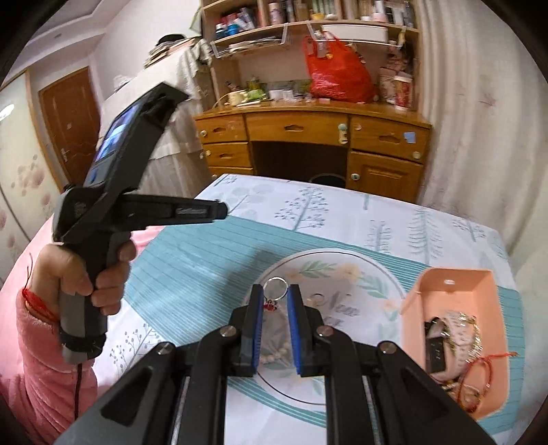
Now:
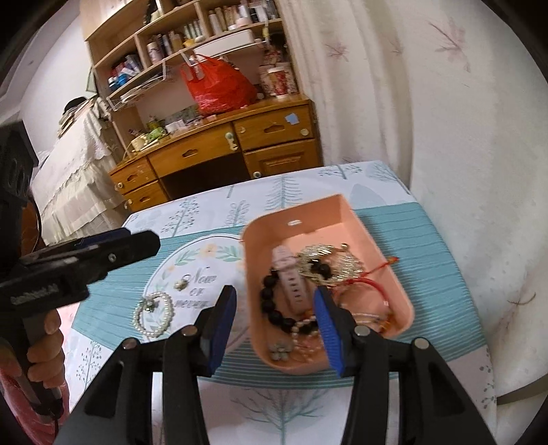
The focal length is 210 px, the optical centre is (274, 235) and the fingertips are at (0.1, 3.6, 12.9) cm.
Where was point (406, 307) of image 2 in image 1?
[503, 397]
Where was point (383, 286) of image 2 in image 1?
[494, 371]
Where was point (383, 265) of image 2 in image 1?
[504, 355]
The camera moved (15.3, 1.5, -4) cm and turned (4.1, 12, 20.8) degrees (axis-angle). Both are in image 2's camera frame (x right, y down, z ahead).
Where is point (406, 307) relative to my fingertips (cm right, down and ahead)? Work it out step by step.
Match in image 1: (503, 397)
Lens distortion: too large to triangulate
Depth by eye ≈ 13.5 cm
Right of the camera ≈ 10.4 cm
Down from the camera ≈ 5.7 cm
Offset = (right, down, depth) - fingertips = (10.4, 5.7, 13.5) - (0.1, 3.6, 12.9) = (10.3, 2.1, 0.6) cm
Is that point where the fingertips would close? no
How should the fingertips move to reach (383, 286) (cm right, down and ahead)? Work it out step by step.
Match in image 1: (494, 371)
Lens distortion: too large to triangulate
Depth by eye ≈ 17.9 cm
Right of the camera ≈ 10.5 cm
Down from the camera ≈ 4.9 cm
Offset = (right, down, depth) - fingertips = (10.5, 4.9, 17.9) - (0.1, 3.6, 12.9) = (10.4, 1.3, 5.0) cm
Is that point where the fingertips would close? no
